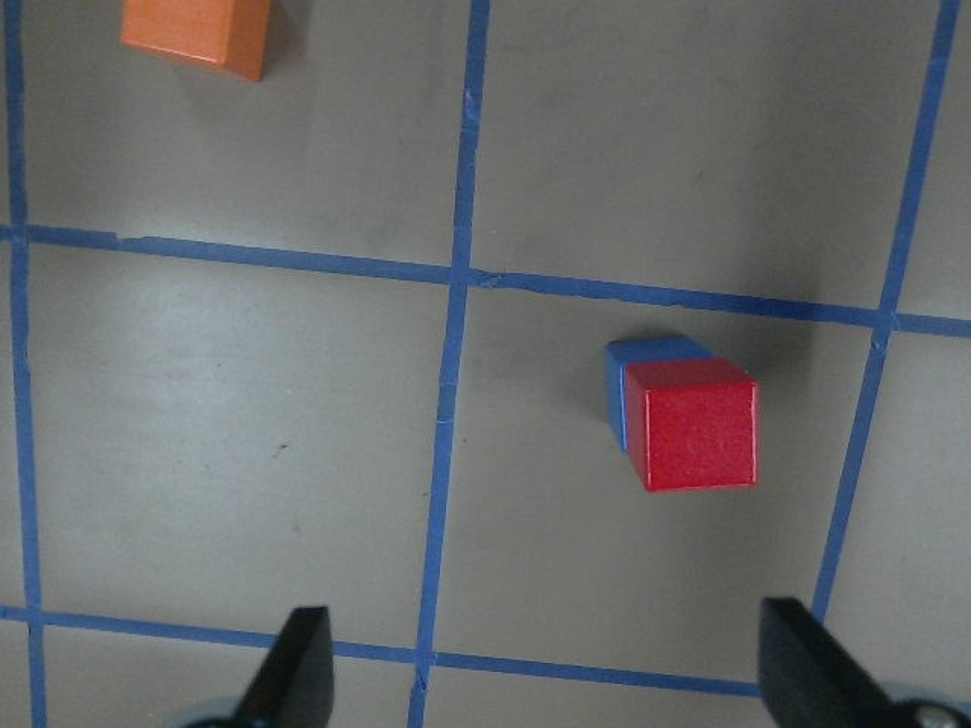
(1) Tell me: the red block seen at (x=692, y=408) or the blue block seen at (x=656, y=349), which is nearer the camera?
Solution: the red block
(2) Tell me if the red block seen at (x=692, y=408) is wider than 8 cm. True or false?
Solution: false
